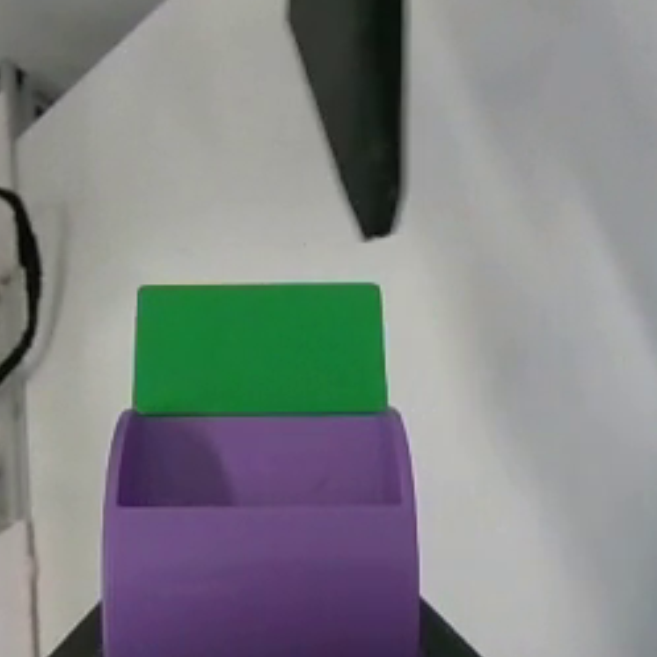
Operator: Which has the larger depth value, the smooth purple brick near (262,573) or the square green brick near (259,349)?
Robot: the square green brick
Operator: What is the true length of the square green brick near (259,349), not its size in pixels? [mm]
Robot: roughly 31mm
